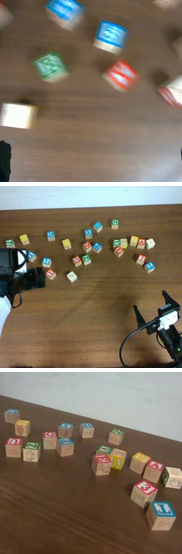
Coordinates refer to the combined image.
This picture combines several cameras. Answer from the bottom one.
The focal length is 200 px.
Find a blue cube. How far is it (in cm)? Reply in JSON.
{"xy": [160, 515], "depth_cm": 28.7}
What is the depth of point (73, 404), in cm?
67.0
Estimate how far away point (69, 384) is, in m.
0.646
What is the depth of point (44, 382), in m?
0.677
